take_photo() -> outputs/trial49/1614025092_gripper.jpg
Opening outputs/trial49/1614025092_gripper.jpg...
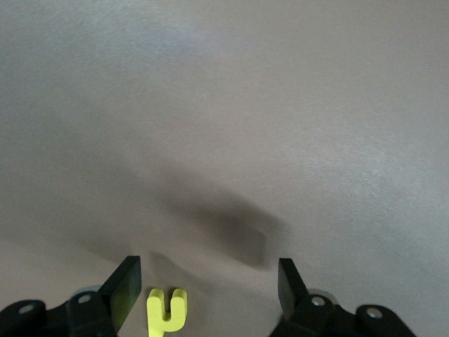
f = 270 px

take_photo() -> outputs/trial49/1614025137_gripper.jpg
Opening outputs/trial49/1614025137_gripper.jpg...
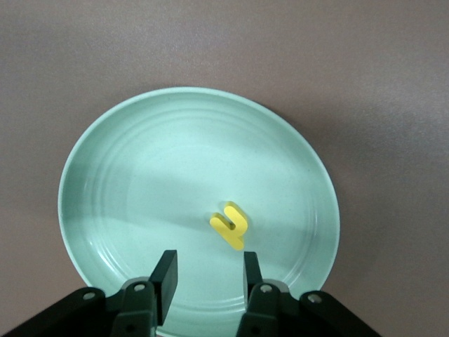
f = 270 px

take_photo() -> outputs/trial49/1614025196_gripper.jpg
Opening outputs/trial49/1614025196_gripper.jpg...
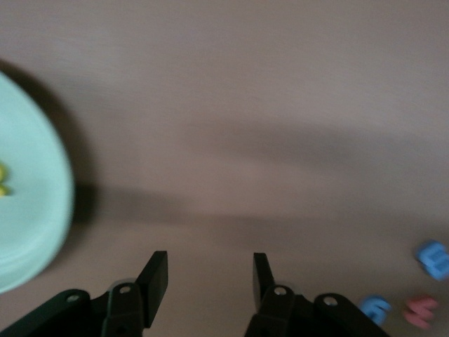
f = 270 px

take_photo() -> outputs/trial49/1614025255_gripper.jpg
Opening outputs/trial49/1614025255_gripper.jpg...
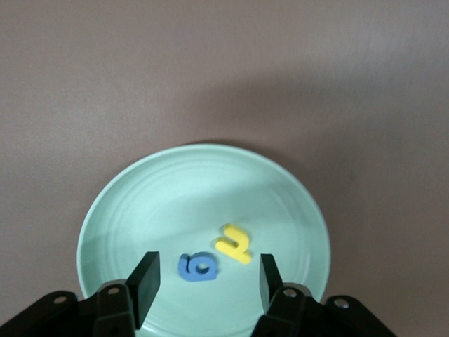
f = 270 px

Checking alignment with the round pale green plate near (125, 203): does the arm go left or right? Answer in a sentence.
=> Measured against the claw, the round pale green plate near (125, 203) lies left.
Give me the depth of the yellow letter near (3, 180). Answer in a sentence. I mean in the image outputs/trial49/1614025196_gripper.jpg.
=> Relative to the camera, the yellow letter near (3, 180) sits at a depth of 219 millimetres.
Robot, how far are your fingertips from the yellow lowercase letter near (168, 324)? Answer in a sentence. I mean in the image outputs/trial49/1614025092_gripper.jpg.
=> The yellow lowercase letter near (168, 324) is located 41 millimetres from the end effector's fingertips.
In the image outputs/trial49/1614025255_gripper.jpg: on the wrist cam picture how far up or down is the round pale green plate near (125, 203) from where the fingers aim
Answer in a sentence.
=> From the hand camera's perspective, the round pale green plate near (125, 203) is offset from the gripper centerline by 31 millimetres up.
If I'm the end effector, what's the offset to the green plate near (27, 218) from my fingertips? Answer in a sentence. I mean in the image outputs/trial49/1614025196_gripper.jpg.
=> Measured from the fingertips in the gripper frame, the green plate near (27, 218) lies 156 millimetres left, 17 millimetres up and 63 millimetres forward.
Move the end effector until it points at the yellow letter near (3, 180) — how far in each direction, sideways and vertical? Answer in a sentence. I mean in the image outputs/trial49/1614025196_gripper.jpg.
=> In the plane normal to the approach direction, the tool must move to align with the yellow letter near (3, 180) by 171 millimetres left and 50 millimetres up.
